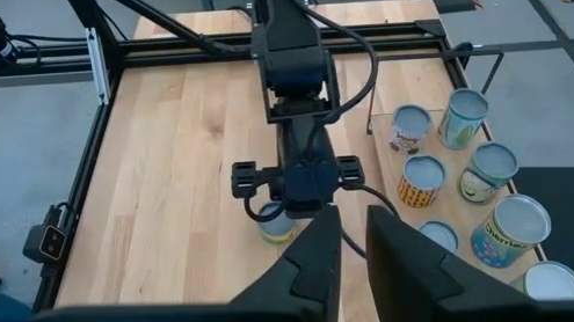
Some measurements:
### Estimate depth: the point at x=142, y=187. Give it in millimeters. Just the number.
690

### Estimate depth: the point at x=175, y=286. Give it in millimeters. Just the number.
583

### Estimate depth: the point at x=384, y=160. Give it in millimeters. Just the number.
630

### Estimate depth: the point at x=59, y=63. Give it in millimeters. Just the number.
874

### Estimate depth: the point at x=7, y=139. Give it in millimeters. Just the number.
1919

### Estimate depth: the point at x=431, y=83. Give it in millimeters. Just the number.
777

